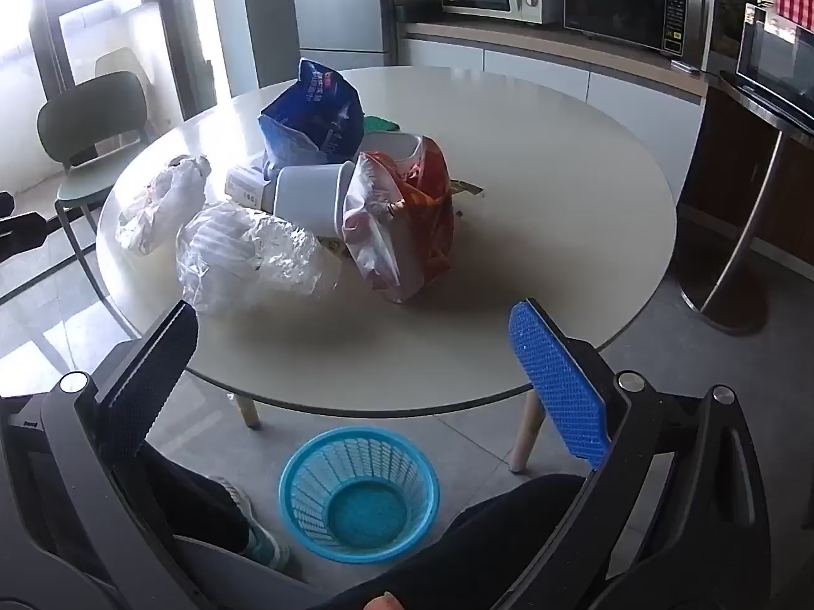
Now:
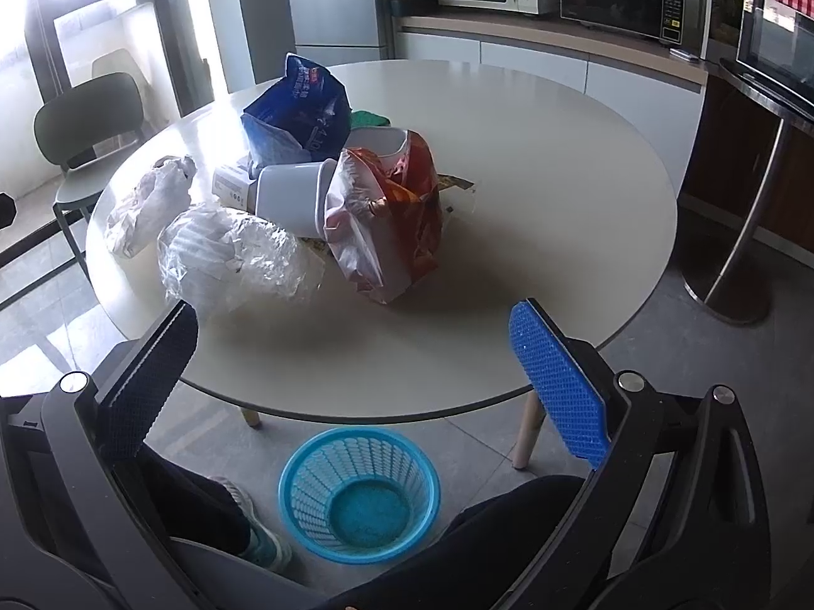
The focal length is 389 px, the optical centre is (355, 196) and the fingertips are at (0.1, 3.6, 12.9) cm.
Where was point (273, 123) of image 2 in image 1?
[290, 125]
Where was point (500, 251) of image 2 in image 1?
[508, 253]
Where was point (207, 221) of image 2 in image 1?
[227, 220]
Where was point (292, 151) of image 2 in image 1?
[309, 153]
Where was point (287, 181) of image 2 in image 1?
[307, 182]
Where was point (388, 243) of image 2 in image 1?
[405, 243]
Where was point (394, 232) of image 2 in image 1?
[411, 233]
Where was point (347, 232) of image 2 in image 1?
[366, 233]
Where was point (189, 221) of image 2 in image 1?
[209, 219]
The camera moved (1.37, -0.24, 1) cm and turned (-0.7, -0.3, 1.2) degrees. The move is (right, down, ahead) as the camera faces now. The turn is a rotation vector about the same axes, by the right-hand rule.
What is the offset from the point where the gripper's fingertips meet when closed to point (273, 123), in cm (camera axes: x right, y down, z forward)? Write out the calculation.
In image 1: (290, 125)
Lens distortion: too large to triangulate
Depth ≈ 32.3 cm
Right of the camera ≈ -7.1 cm
Down from the camera ≈ -6.2 cm
From the fingertips = (right, down, depth) - fingertips = (-7.1, -6.2, 32.3) - (0.1, 3.6, 12.9) = (-7.2, -9.8, 19.4) cm
Between the fingers? no
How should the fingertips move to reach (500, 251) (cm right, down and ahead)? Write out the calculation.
In image 1: (508, 253)
Lens distortion: too large to triangulate
Depth ≈ 29.4 cm
Right of the camera ≈ 11.6 cm
Down from the camera ≈ 4.4 cm
From the fingertips = (right, down, depth) - fingertips = (11.6, 4.4, 29.4) - (0.1, 3.6, 12.9) = (11.5, 0.8, 16.5) cm
Between the fingers? no
